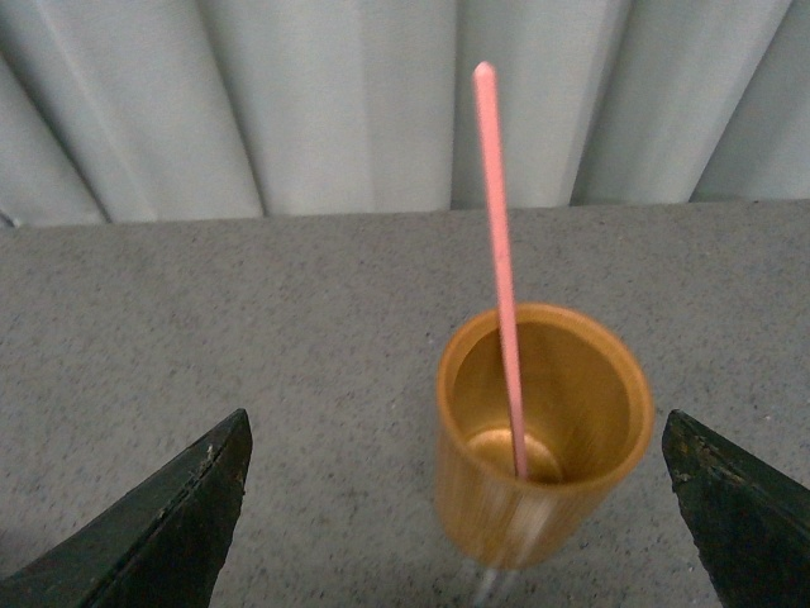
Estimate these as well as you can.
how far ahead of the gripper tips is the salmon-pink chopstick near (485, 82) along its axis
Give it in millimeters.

Counting only the direction the gripper points, the salmon-pink chopstick near (485, 82) is ahead of the jaw tips by 116 millimeters.

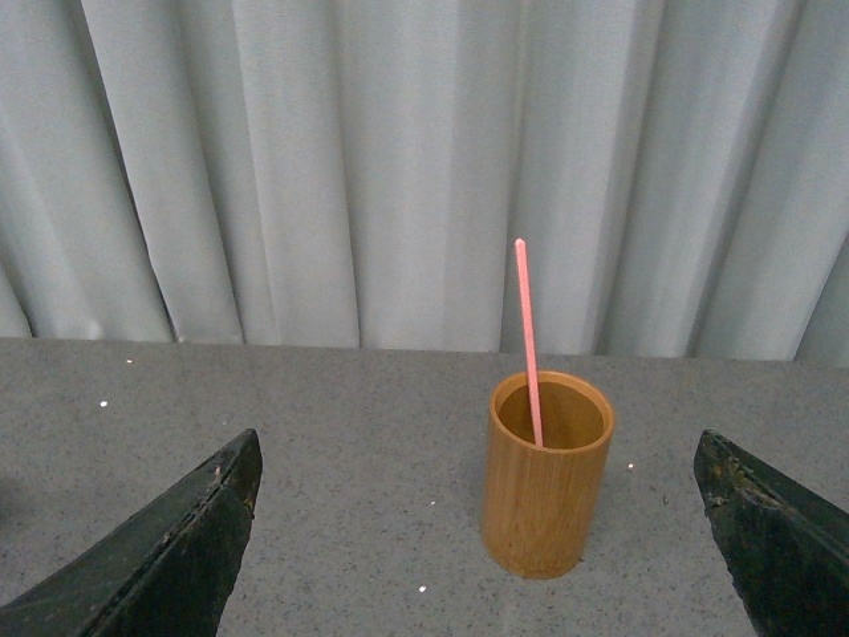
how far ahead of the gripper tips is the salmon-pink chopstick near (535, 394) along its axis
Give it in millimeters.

Counting only the direction the gripper points, the salmon-pink chopstick near (535, 394) is ahead of the jaw tips by 218 millimeters.

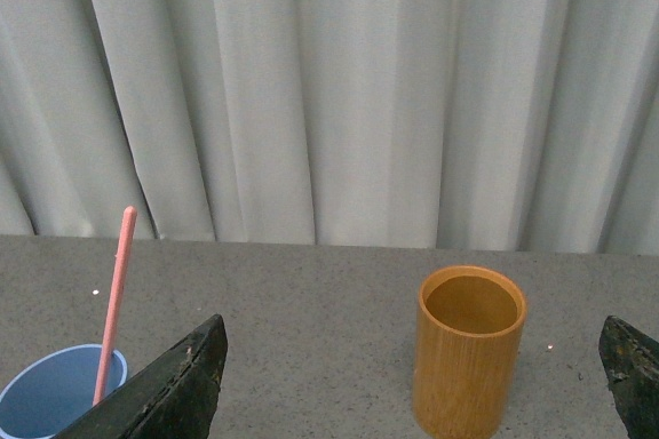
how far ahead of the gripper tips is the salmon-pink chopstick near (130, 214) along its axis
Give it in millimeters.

Counting only the direction the gripper points, the salmon-pink chopstick near (130, 214) is ahead of the jaw tips by 168 millimeters.

